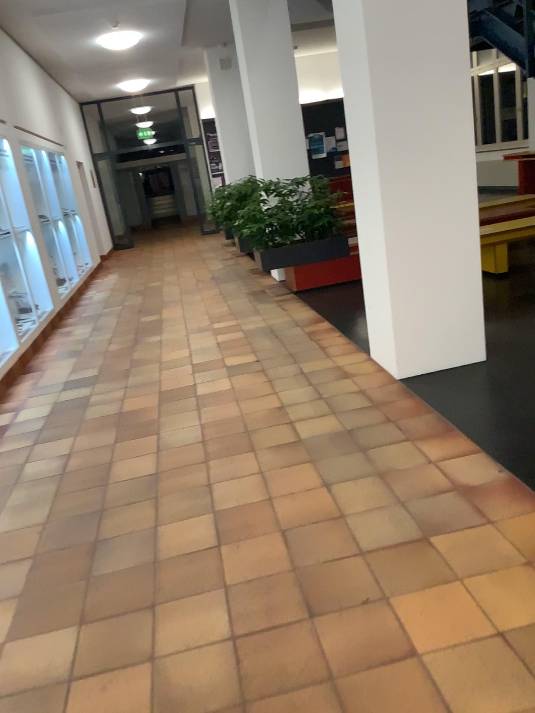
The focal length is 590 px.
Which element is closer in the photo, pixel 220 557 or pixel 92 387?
pixel 220 557

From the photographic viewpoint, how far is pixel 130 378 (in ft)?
14.6

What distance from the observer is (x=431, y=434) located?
2.91 metres

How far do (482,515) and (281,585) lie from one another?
805mm

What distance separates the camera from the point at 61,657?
1885 millimetres

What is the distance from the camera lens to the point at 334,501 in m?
2.48

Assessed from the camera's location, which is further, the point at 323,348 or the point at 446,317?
the point at 323,348

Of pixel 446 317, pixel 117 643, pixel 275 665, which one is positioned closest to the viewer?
pixel 275 665

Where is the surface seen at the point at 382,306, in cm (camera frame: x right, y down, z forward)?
(71, -26, 360)

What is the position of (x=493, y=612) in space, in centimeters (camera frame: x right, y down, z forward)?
(68, 79, 176)

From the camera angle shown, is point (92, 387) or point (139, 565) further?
point (92, 387)

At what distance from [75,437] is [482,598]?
2543mm

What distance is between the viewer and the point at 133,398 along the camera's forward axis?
4.05 metres

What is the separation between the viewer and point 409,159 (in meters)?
3.33

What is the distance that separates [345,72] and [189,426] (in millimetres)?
2170

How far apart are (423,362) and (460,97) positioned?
1.54 metres

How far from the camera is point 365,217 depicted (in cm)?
369

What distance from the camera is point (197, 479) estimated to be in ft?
9.30

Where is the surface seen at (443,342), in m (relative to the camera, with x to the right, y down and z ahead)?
(1.11, -0.04, 3.69)

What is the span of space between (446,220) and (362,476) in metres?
1.70

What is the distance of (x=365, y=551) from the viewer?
2.13 metres

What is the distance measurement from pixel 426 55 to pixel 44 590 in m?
3.18

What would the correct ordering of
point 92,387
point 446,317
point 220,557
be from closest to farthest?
point 220,557
point 446,317
point 92,387
